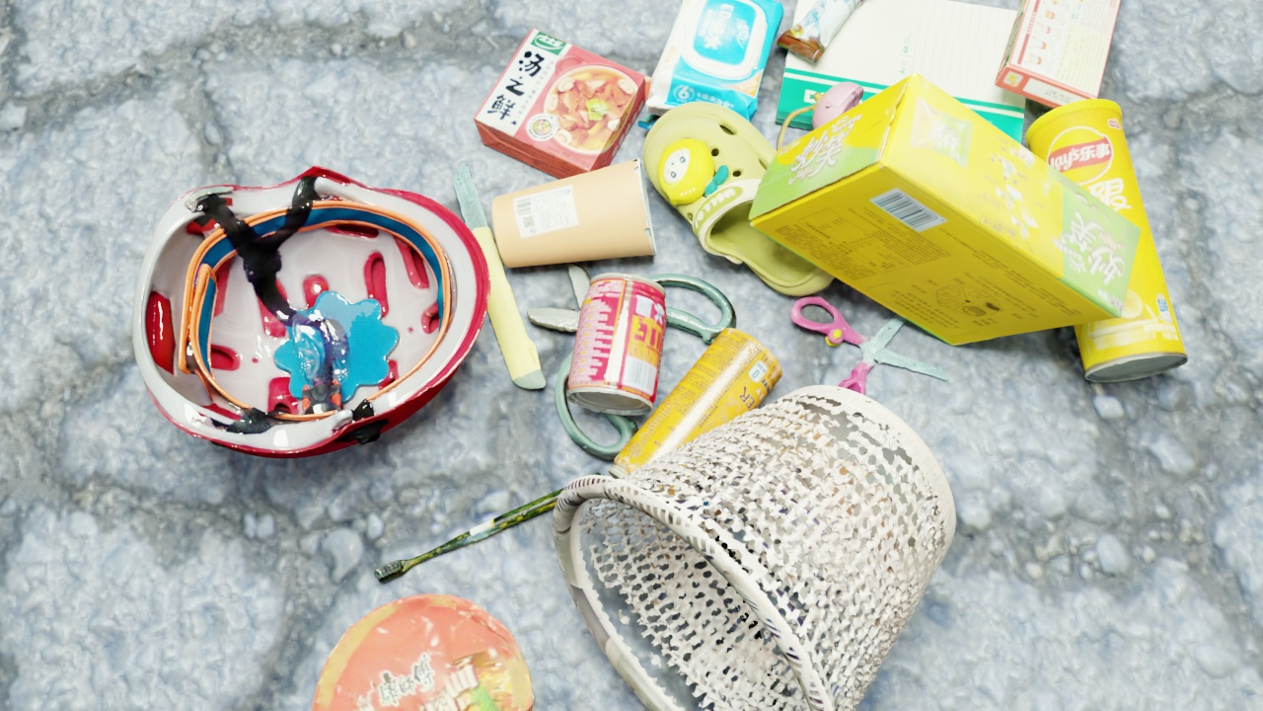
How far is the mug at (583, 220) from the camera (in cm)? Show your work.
Edge pixels: (492, 229), (649, 206)
Real span across the view ≈ 12.9 cm
Span in the image = √((649 − 492)² + (229 − 206)²) = 159 px
Focal length ≈ 910 px
Depth = focal length × real span ÷ span in the image = 910 × 12.9 ÷ 159 = 73.8 cm
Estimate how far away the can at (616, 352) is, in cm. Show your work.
Edge pixels: (627, 274), (608, 413)
Real span across the view ≈ 10.6 cm
Span in the image = √((627 − 608)² + (413 − 274)²) = 140 px
Depth = focal length × real span ÷ span in the image = 910 × 10.6 ÷ 140 = 68.9 cm
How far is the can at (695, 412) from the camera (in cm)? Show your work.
Edge pixels: (746, 333), (623, 477)
Real span across the view ≈ 14.3 cm
Span in the image = √((746 − 623)² + (477 − 333)²) = 189 px
Depth = focal length × real span ÷ span in the image = 910 × 14.3 ÷ 189 = 68.9 cm
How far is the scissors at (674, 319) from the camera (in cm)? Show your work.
Edge pixels: (709, 283), (569, 437)
Real span across the view ≈ 16.5 cm
Span in the image = √((709 − 569)² + (437 − 283)²) = 208 px
Depth = focal length × real span ÷ span in the image = 910 × 16.5 ÷ 208 = 72.2 cm
